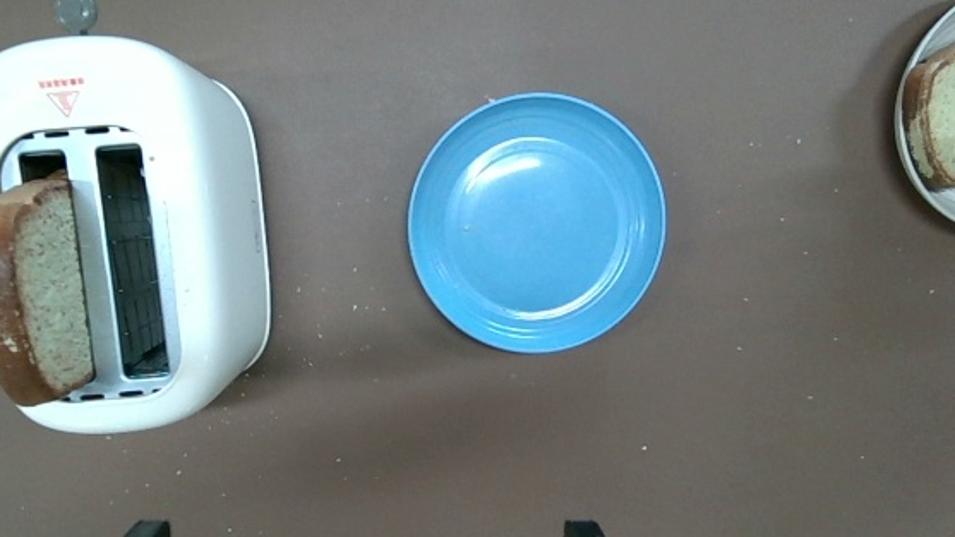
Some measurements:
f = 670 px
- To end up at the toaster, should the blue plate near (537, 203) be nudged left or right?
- left
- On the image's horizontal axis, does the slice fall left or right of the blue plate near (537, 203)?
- left
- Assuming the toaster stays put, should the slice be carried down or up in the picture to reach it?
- up
